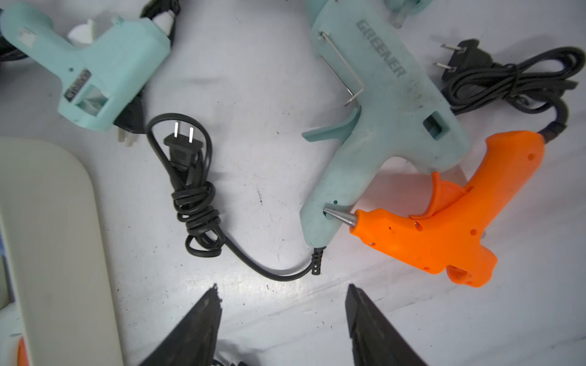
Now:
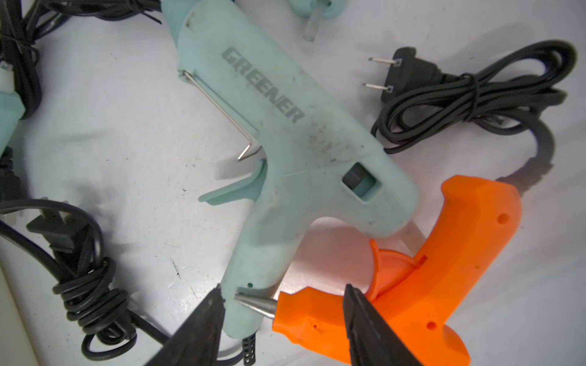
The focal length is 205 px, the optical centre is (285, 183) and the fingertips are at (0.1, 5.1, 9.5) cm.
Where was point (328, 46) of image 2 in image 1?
[409, 34]
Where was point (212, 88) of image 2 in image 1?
[339, 48]
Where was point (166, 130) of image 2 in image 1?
[271, 84]
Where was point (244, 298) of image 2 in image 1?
[331, 210]
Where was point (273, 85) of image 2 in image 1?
[388, 49]
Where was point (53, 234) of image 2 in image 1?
[181, 148]
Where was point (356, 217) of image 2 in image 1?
[426, 153]
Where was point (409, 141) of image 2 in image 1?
[466, 106]
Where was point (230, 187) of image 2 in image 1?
[328, 127]
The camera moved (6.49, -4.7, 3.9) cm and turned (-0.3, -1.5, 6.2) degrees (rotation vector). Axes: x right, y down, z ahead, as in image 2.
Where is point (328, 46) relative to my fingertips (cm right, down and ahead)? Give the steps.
In image 1: (409, 34)
Lens distortion: small
Corrected for the turn = (409, 34) rotated by (0.3, 1.5, -6.2) degrees = (400, 17)
Disparity in x = 400 - 328 = 72 px
Pixels from centre = 400 - 285 = 115 px
Depth = (focal length × move right - pixels from centre × move ahead) / disparity = (205 × 6.49 - 115 × 3.9) / 72 = (1330.45 - 448.5) / 72 = 881.95 / 72 = 12.2 cm
Right of the camera ≈ 2.5 cm
Down from the camera ≈ -7.6 cm
Offset = (right, down, depth) - fingertips = (2.5, -7.6, 12.2) - (0.1, 5.1, 9.5) = (2.4, -12.7, 2.7) cm
Is that point where the fingertips would close? no
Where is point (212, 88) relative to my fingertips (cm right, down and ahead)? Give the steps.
In image 1: (339, 48)
Lens distortion: small
Corrected for the turn = (339, 48) rotated by (0.3, 1.5, -6.2) degrees = (330, 40)
Disparity in x = 330 - 212 = 118 px
Pixels from centre = 330 - 285 = 45 px
Depth = (focal length × move right - pixels from centre × move ahead) / disparity = (205 × 6.49 - 45 × 3.9) / 118 = (1330.45 - 175.5) / 118 = 1154.95 / 118 = 9.8 cm
Right of the camera ≈ -3.5 cm
Down from the camera ≈ -4.2 cm
Offset = (right, down, depth) - fingertips = (-3.5, -4.2, 9.8) - (0.1, 5.1, 9.5) = (-3.6, -9.3, 0.3) cm
Is that point where the fingertips would close? no
